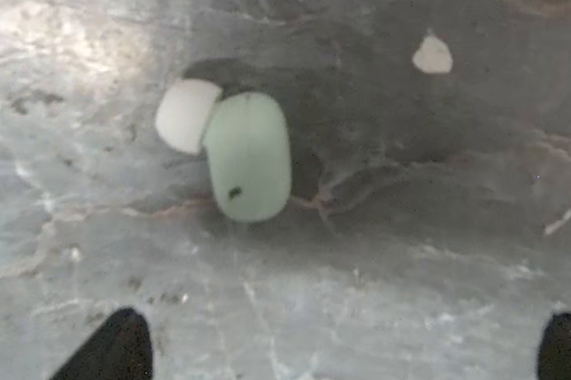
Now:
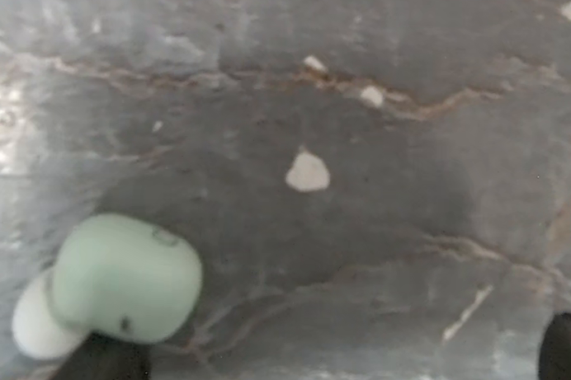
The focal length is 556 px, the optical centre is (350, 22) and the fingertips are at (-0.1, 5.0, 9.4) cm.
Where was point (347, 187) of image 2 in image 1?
[468, 74]
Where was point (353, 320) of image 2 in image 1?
[461, 202]
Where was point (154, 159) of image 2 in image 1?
[297, 26]
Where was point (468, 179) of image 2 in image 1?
out of view
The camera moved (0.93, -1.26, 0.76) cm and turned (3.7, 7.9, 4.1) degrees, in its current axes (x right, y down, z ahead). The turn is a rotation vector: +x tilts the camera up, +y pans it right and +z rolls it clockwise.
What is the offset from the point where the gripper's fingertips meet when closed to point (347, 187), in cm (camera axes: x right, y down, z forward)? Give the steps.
Match in image 1: (468, 74)
Lens distortion: small, but non-square pixels can throw off triangulation
Estimated depth ~ 10.0 cm
Right of the camera ~ 0.0 cm
Down from the camera ~ 2.8 cm
From the fingertips = (right, down, depth) - fingertips = (0.0, 2.8, 10.0) - (-0.1, 5.0, 9.4) = (0.1, -2.2, 0.6) cm
Is that point where the fingertips would close? maybe
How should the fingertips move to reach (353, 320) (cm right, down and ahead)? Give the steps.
Match in image 1: (461, 202)
Lens distortion: small
Corrected for the turn = (461, 202) rotated by (-3.7, -7.9, -4.1) degrees = (398, 233)
Disparity in y = 233 - 320 = -87 px
Pixels from centre = 233 - 22 = 211 px
Depth = (focal length * move down - pixels from centre * move ahead) / disparity = (556 * (-1.26) - 211 * 0.76) / (-87) = (-700.56 - 160.36) / (-87) = -860.92 / (-87) = 9.9 cm
Right of the camera ~ 0.1 cm
Down from the camera ~ 5.0 cm
From the fingertips = (right, down, depth) - fingertips = (0.1, 5.0, 9.9) - (-0.1, 5.0, 9.4) = (0.2, 0.0, 0.5) cm
Is that point where the fingertips would close? yes
